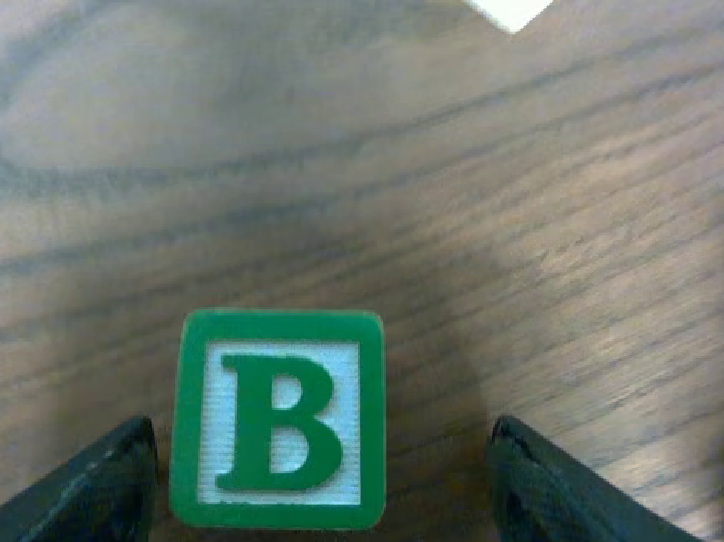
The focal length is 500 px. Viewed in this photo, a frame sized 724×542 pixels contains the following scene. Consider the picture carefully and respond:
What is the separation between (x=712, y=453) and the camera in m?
0.104

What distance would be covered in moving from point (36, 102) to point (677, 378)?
0.157 metres

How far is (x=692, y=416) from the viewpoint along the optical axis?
0.348 ft

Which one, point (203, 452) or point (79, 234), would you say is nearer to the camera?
point (203, 452)

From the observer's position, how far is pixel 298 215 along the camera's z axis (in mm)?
111

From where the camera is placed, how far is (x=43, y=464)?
93mm

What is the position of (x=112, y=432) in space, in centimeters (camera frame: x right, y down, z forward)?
(-4.3, 2.8, 8.3)

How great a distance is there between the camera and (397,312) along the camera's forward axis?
10.7 cm

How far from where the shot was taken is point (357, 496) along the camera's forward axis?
0.068 meters

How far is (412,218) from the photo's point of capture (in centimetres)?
11.3

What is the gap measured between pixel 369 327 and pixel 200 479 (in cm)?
3.2

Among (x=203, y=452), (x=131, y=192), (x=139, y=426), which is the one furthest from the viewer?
(x=131, y=192)

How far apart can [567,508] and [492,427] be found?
0.035 metres

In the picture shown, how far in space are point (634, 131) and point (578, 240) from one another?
1.27 inches

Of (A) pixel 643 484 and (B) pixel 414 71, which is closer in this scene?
(A) pixel 643 484

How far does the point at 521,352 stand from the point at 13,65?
0.138 m

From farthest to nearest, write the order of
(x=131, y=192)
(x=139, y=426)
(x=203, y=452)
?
1. (x=131, y=192)
2. (x=139, y=426)
3. (x=203, y=452)

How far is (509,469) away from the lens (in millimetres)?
81

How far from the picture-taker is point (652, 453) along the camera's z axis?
103 millimetres

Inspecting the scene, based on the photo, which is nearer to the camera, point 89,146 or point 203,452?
point 203,452

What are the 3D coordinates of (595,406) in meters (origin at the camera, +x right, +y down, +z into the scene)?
(0.047, 0.027, 0.105)

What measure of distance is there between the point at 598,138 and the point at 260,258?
0.275ft

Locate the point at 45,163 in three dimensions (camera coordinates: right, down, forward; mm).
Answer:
(-74, -25, 110)
